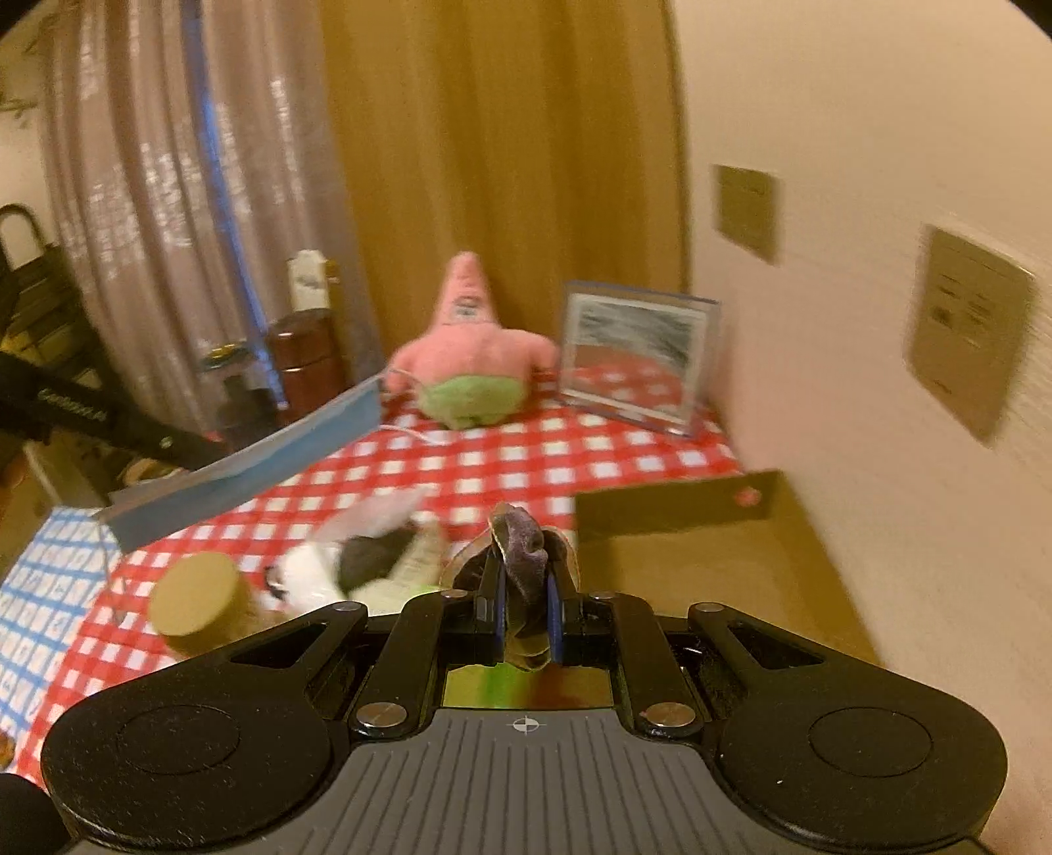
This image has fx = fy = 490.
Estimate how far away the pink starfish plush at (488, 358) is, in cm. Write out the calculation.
Actual size ≈ 16.6 cm
Edges: (432, 322), (529, 385)
Size in the image = √((529 − 432)² + (385 − 322)²) = 116 px
Distance = focal length × actual size / size in the image = 490 × 16.6 / 116 = 70.1 cm
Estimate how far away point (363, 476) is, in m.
0.644
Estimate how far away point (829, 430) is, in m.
0.345
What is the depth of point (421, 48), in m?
0.511
